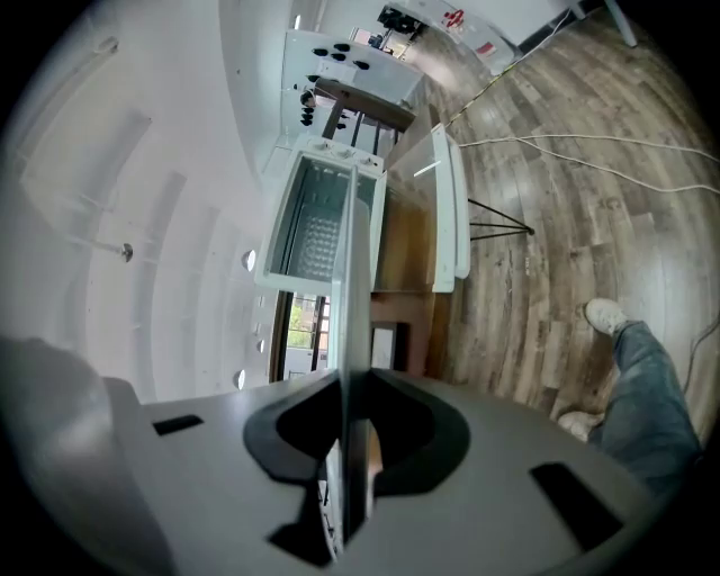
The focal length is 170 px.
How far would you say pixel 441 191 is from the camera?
23.3 cm

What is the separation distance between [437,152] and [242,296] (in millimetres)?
6691

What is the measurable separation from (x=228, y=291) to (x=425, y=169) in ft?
19.333

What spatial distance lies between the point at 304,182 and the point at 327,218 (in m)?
0.182

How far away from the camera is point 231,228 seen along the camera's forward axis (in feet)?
13.312

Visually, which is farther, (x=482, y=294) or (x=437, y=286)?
(x=482, y=294)

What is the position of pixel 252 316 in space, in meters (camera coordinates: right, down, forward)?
(-4.084, 1.234, 5.789)

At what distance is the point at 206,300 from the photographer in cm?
341.3

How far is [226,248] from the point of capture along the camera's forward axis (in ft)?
13.209

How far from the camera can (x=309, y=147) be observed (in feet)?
1.163

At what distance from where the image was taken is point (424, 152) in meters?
0.278

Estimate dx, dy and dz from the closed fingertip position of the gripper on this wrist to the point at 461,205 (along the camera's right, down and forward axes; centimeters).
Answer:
(15.8, -17.0, 10.9)

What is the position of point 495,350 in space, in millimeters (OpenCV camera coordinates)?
(682, 332, 686)

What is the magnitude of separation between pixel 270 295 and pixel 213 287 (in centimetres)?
255.3

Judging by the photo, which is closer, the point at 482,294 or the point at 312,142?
the point at 312,142

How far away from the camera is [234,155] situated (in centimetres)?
176.8

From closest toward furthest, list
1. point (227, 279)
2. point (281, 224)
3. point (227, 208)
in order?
1. point (281, 224)
2. point (227, 208)
3. point (227, 279)

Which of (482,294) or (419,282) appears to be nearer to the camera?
(419,282)

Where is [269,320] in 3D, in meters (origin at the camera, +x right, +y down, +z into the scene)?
(-3.494, 1.384, 6.046)

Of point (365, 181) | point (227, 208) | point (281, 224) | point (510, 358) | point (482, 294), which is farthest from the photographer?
point (227, 208)

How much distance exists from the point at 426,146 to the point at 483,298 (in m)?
0.848

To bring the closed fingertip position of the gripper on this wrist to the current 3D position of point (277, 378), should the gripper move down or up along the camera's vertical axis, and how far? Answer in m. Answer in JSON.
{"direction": "down", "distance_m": 0.433}

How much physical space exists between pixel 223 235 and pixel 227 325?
2767mm

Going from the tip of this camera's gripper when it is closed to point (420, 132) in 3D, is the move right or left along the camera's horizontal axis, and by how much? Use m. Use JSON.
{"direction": "right", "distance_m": 0.151}

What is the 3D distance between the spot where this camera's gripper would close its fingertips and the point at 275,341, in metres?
0.819

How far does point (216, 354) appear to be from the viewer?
383.0 centimetres

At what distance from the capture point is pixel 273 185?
115.52 inches
